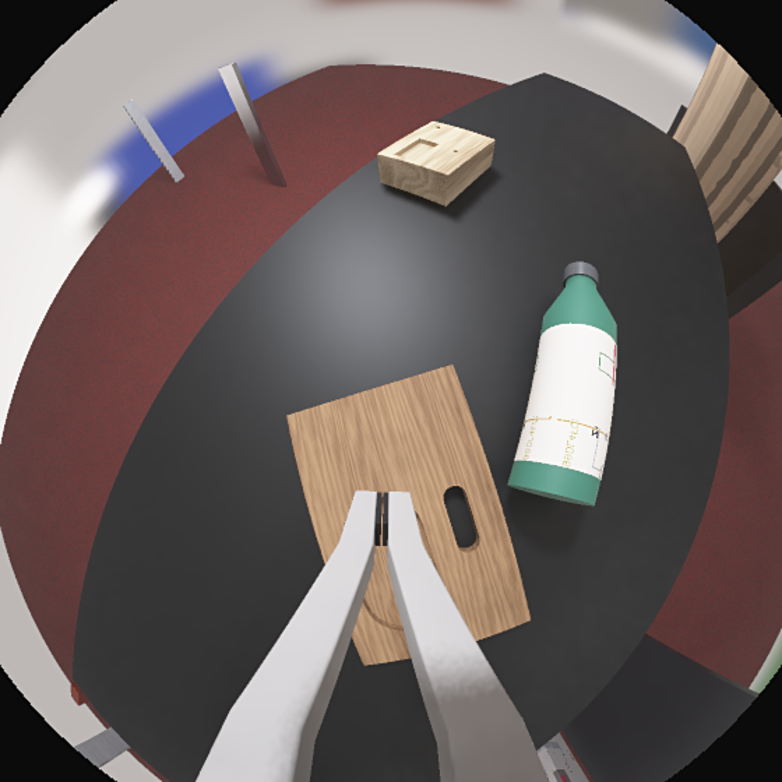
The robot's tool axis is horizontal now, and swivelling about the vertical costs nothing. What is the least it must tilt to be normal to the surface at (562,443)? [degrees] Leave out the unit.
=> 62
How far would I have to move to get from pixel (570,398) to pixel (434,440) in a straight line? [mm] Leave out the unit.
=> 88
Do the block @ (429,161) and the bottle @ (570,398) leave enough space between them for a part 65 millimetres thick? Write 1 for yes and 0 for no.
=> 1
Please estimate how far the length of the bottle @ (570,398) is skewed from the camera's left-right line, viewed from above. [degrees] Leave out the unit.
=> 71
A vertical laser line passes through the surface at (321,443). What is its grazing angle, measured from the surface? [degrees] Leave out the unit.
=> 90
